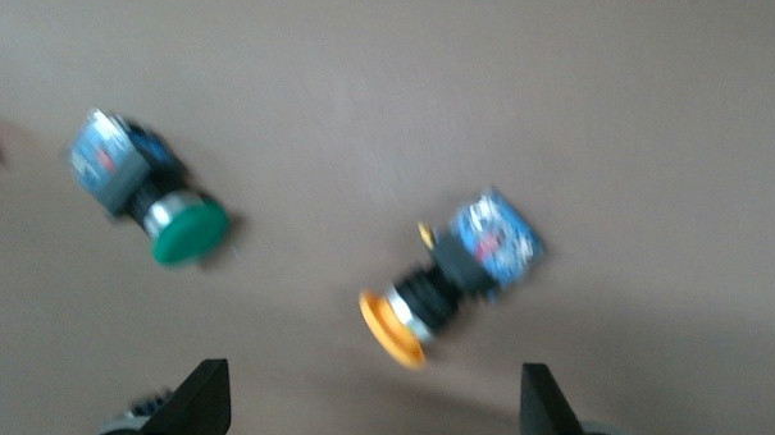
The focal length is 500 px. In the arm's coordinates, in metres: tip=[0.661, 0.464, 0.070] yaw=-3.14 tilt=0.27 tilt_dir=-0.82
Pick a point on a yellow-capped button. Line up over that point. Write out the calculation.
Yellow-capped button: at (451, 275)
Where the gripper would land: (405, 345)
Gap right in the picture ≈ 0.019 m
Gap up in the picture ≈ 0.028 m
Picture right, in the arm's axes = (cos(yaw), sin(yaw)) = (cos(-3.14), sin(-3.14)) = (-1.000, -0.002)
Picture up, in the arm's axes = (-sin(yaw), cos(yaw)) = (0.002, -1.000)
Move = gap right × picture right + gap up × picture up = 0.019 × (-1.000, -0.002) + 0.028 × (0.002, -1.000) = (-0.019, -0.028) m
Target = tip + move = (0.661, 0.464) + (-0.019, -0.028) = (0.642, 0.436) m
Distance to move = √((-0.019)² + (-0.028)²) = 0.034 m
Lined up before moving (within 0.02 m)? 0.034 ≥ 0.02, so no
